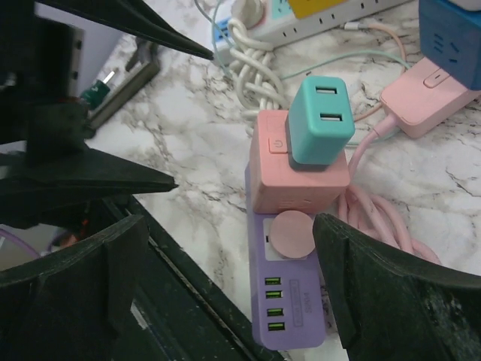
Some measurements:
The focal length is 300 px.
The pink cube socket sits 0.054 m from the gripper's fingertips.
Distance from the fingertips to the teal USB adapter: 0.067 m.
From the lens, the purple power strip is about 0.209 m away.
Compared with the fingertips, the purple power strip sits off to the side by 0.038 m to the right.
